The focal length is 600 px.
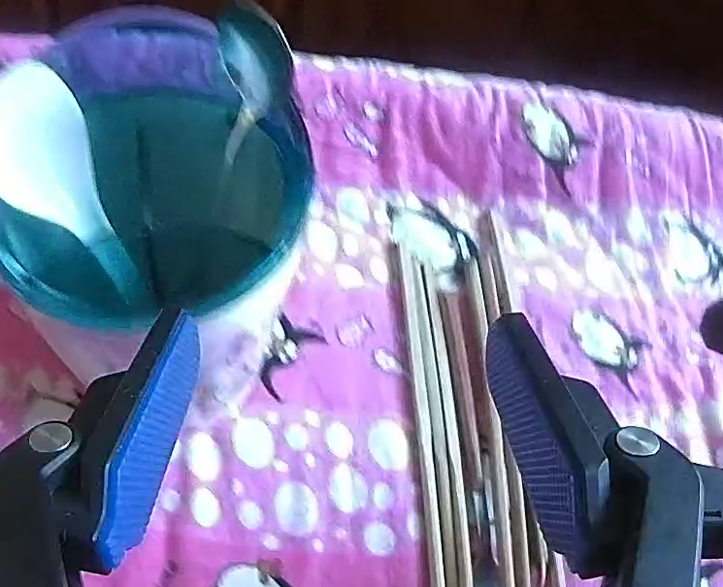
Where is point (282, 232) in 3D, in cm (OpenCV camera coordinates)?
(-2.5, -2.0, 19.2)

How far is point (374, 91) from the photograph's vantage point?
0.35 m

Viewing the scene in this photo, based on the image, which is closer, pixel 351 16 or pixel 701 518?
pixel 701 518

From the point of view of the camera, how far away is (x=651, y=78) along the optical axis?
3.541 ft

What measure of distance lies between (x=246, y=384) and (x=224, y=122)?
112mm

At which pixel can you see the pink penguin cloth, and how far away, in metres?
(640, 216), 0.373 metres

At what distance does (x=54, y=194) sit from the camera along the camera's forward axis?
20.0 centimetres

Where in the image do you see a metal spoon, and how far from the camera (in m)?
(250,58), 0.194 m

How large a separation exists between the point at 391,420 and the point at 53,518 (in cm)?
22.3

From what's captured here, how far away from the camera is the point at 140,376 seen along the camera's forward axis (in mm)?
98

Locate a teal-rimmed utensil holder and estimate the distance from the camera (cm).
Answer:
(141,187), 22.7 cm

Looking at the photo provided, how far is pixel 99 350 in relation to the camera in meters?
0.18

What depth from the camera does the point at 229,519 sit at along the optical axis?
0.24m

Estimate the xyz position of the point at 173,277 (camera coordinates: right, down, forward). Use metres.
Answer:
(-0.069, -0.005, 0.212)

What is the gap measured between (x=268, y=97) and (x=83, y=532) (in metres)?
0.17

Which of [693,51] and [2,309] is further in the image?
[693,51]

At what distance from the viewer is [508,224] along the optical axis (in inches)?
14.32

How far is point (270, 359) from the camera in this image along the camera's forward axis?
292 mm

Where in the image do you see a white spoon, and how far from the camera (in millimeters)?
(33,146), 189 millimeters

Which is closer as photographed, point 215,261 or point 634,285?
point 215,261

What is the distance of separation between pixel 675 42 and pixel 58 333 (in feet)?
4.00
